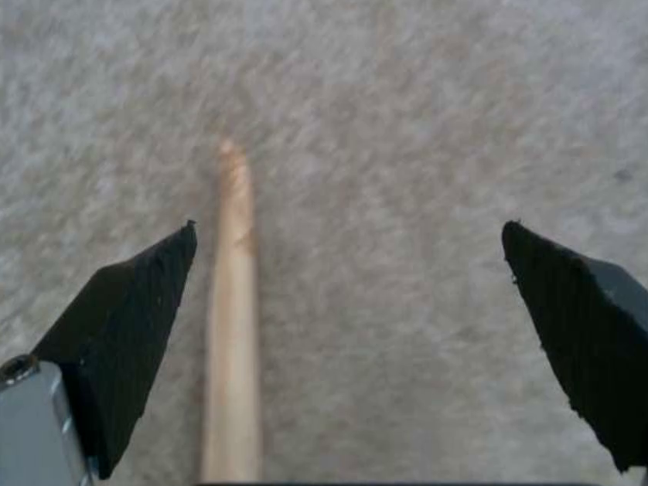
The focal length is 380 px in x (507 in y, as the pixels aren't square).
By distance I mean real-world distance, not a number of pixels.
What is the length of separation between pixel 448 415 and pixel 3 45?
0.246 metres

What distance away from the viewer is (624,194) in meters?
0.207

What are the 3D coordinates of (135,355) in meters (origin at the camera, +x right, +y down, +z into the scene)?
(-0.042, 0.019, 0.084)

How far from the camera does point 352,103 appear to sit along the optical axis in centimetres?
20.6

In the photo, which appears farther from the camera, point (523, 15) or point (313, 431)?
point (523, 15)

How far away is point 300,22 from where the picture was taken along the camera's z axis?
0.225 metres

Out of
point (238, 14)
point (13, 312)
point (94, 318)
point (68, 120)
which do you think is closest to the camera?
point (94, 318)

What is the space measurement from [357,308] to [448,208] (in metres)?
0.066

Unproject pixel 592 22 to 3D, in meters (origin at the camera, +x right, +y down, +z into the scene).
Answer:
(0.196, -0.121, 0.270)

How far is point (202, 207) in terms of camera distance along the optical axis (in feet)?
0.542

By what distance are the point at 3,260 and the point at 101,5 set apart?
0.122 m

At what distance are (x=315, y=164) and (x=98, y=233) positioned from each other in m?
0.098

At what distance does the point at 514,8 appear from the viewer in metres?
0.263

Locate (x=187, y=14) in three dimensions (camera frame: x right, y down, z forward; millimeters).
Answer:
(-79, -99, 213)

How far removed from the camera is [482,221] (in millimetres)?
186

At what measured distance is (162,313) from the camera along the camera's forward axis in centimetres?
9.7

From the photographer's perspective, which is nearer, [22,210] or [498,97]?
[22,210]

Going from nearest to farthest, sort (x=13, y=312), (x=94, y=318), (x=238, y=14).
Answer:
(x=94, y=318) → (x=13, y=312) → (x=238, y=14)

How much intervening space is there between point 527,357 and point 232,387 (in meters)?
0.123

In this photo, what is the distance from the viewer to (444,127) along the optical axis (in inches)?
8.22

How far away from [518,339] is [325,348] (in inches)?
3.37

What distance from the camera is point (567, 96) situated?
235 millimetres

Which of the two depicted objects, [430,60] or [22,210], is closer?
[22,210]
